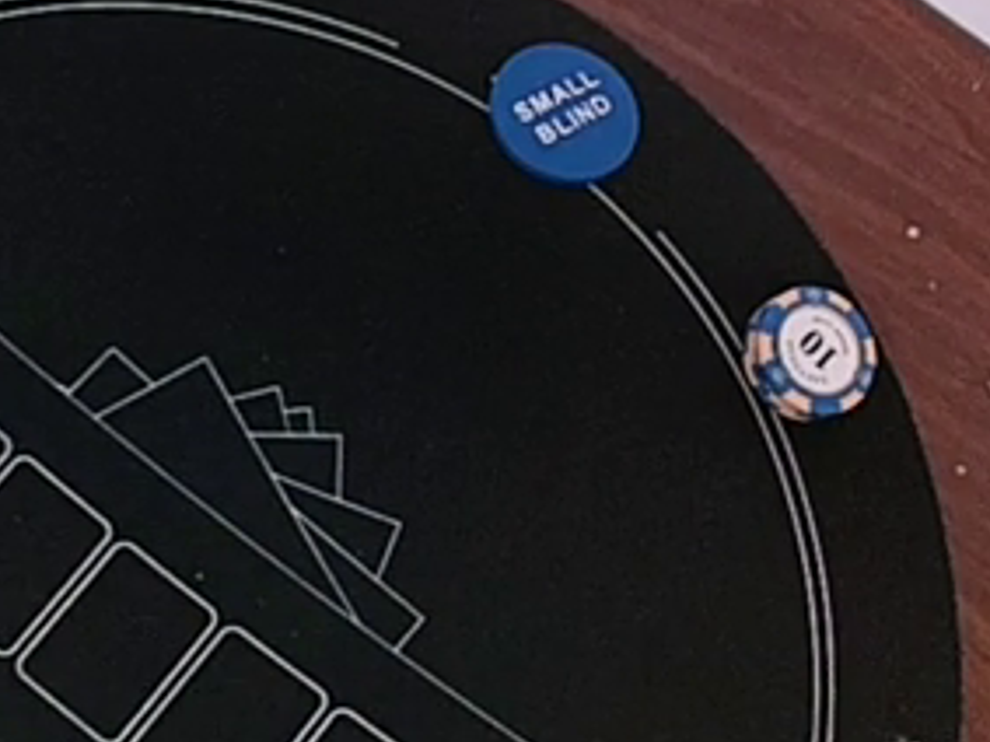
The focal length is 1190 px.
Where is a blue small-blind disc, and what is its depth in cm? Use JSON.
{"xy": [568, 113], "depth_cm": 36.7}
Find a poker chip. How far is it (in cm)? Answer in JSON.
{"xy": [809, 355], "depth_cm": 33.2}
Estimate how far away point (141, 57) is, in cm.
35.8
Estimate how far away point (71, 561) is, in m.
0.294
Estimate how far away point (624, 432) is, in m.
0.329
